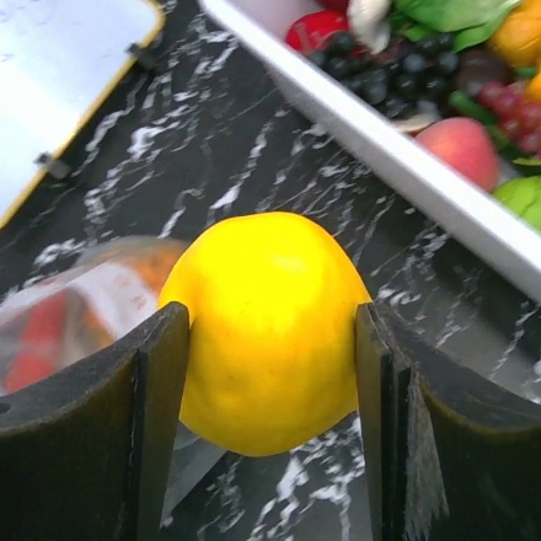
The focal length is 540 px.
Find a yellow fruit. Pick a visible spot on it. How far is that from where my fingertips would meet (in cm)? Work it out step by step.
Where the fingertips would meet: pixel (273, 313), depth ≈ 14.9 cm
Yellow fruit: pixel (264, 282), depth ≈ 14.1 cm
Ahead = object depth - fingertip depth = 14.1 - 14.9 = -0.8 cm
Right of the fingertips ≈ -0.2 cm
Down from the fingertips ≈ -0.9 cm
Total distance = √(ahead² + right² + down²) = √((-0.8)² + (-0.2)² + (-0.9)²) = 1.2 cm
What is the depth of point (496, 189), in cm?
38.6
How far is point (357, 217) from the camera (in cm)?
46.1
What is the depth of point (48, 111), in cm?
53.4
